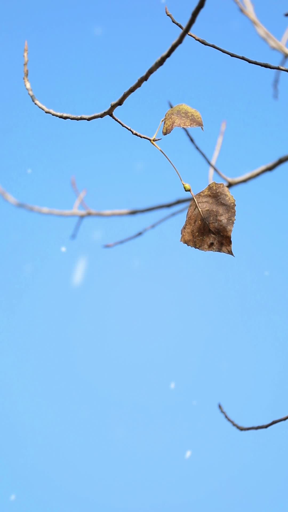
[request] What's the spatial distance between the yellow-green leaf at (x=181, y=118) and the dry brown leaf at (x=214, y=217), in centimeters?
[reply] I get 8.6 cm.
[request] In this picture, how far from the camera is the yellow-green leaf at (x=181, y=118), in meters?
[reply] Depth: 0.598 m.
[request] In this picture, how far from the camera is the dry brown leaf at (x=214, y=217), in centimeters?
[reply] It's 60.8 cm away.
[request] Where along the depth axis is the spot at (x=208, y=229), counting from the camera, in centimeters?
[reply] 61.1 cm or so.
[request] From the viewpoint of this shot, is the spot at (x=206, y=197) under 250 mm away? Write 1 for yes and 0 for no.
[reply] 0
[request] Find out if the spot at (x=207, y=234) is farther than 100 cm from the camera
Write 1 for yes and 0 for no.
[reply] 0
